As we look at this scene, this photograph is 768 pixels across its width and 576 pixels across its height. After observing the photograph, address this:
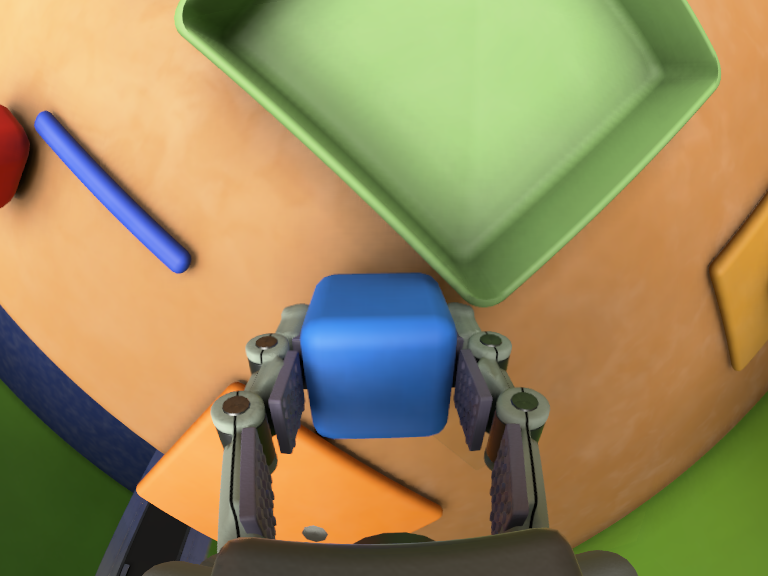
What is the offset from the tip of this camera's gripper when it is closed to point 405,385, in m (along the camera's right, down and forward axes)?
(0.009, 0.007, -0.024)

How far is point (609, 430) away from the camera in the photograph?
0.249 m

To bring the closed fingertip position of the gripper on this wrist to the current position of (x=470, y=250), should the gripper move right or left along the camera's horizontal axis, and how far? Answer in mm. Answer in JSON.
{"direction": "right", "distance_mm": 45}

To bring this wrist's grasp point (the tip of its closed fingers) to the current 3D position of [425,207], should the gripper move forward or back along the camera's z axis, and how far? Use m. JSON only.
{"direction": "forward", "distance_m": 0.034}

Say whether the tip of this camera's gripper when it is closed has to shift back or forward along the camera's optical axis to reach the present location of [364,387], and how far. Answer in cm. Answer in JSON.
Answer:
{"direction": "back", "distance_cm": 2.4}

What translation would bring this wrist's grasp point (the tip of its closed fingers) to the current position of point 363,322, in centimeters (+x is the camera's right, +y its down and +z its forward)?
(-0.4, -1.3, -2.7)

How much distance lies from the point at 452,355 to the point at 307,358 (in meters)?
0.045

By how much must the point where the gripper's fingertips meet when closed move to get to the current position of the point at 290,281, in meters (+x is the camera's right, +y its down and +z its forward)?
(-0.046, -0.027, 0.051)

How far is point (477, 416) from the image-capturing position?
98mm

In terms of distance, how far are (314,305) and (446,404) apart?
0.182 feet

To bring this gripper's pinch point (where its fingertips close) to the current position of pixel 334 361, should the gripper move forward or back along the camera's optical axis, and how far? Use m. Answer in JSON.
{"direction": "back", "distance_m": 0.028}

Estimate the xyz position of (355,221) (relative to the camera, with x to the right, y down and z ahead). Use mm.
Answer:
(-14, -32, 178)

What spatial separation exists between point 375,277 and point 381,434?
0.058 m

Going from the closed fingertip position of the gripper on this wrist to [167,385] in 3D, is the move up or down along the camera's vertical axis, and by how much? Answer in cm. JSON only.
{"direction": "down", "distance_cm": 4.2}

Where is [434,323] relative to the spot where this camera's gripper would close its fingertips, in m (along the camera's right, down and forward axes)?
(0.017, -0.013, -0.028)

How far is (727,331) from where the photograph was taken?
0.679 feet

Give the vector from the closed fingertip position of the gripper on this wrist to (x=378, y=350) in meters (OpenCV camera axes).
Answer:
(0.000, -0.005, -0.029)

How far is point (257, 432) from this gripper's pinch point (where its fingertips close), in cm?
6.0

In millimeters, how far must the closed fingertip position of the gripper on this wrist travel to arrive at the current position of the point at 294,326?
32

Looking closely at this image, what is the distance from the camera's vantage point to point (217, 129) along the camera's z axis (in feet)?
0.513
